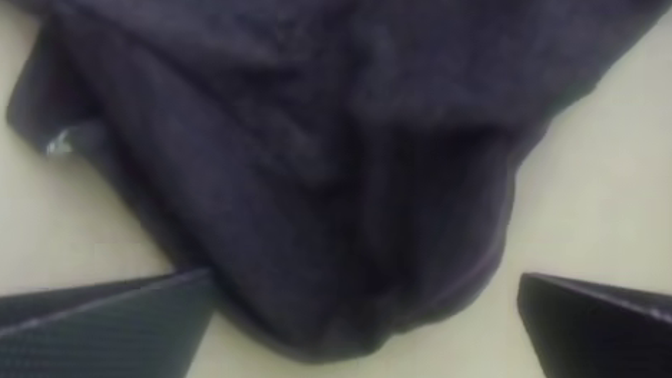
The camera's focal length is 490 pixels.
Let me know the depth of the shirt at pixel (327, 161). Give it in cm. 17.0 centimetres
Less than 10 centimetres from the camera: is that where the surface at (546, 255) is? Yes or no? no
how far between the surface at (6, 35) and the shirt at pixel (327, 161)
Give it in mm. 177 millimetres
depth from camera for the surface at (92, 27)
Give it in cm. 15.3 centimetres
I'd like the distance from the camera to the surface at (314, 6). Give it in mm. 166 millimetres
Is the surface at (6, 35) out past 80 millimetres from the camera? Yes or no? yes
